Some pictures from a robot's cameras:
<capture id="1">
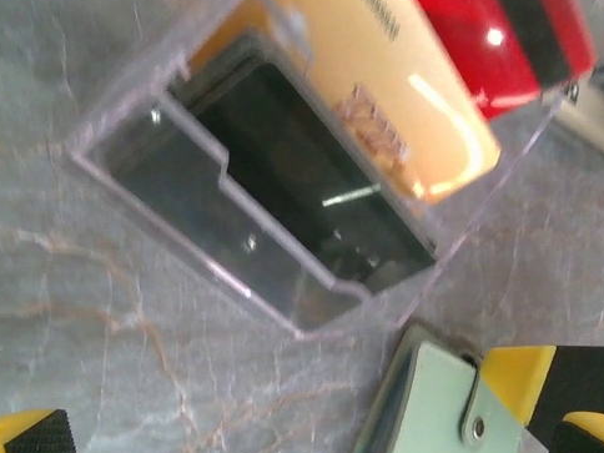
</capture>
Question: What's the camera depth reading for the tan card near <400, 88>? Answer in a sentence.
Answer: It's roughly 14.5 cm from the lens.

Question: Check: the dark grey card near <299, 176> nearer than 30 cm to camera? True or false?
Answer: True.

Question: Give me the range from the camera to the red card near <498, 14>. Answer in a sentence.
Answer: The camera is 15.1 cm from the red card near <498, 14>.

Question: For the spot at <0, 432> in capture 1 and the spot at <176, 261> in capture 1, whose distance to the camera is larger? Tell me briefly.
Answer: The spot at <176, 261> in capture 1, I'd say.

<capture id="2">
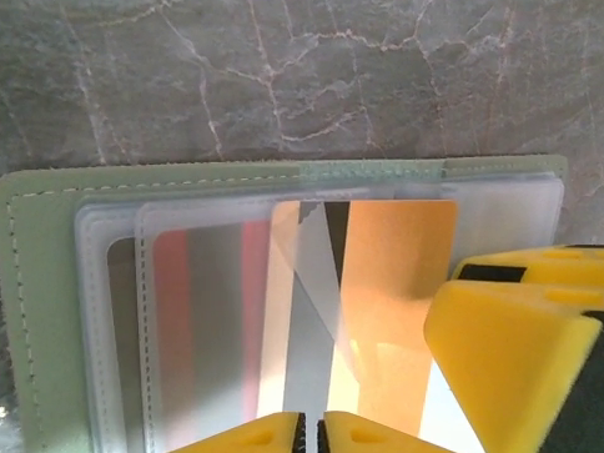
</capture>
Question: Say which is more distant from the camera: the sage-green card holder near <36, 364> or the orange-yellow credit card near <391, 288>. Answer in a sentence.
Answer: The orange-yellow credit card is further away.

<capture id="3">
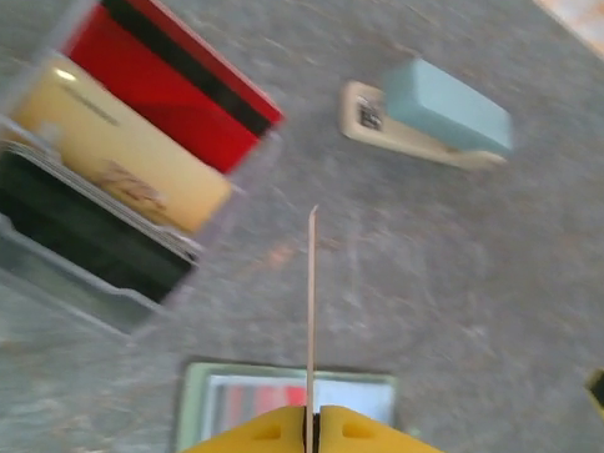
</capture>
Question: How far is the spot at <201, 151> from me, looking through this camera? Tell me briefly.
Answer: Estimated at 24.3 cm.

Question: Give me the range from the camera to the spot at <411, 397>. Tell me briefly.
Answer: Approximately 35.9 cm.

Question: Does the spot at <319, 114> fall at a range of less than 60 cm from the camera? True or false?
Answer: True.

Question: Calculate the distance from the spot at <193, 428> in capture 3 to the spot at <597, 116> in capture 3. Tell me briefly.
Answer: Looks like 59.8 cm.

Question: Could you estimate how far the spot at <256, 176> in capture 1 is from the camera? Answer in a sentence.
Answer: That's 13.2 cm.

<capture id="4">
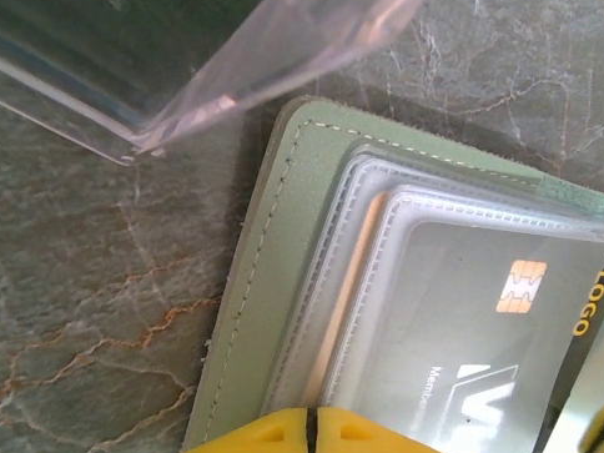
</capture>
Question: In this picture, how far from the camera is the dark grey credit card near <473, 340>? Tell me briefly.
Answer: Approximately 10.0 cm.

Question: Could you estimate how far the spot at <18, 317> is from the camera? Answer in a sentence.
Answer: I'd say 7.0 cm.

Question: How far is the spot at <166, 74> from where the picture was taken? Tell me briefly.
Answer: Around 6.9 cm.

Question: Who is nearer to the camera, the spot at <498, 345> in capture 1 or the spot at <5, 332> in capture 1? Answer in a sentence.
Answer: The spot at <5, 332> in capture 1 is nearer.

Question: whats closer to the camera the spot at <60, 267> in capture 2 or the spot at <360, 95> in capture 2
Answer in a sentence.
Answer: The spot at <60, 267> in capture 2 is the nearer one.

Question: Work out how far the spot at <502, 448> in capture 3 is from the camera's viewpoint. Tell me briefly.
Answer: Roughly 41.2 cm from the viewpoint.

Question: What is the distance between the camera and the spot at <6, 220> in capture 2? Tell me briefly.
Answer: About 8.4 cm from the camera.

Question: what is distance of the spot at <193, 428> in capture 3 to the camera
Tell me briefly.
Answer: Looks like 26.0 cm.

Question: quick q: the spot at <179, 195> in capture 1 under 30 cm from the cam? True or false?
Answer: True.

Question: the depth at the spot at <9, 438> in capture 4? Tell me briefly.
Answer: Approximately 7.5 cm.

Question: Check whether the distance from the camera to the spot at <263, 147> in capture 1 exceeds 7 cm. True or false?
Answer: True.

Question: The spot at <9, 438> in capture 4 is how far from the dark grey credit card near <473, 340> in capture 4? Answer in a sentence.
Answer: I get 8.5 cm.

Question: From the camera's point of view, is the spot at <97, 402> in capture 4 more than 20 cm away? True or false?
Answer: False.

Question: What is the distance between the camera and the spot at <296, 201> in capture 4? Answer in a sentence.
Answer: I'd estimate 7.8 cm.

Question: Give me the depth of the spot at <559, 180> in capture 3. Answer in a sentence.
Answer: It's roughly 53.1 cm from the lens.

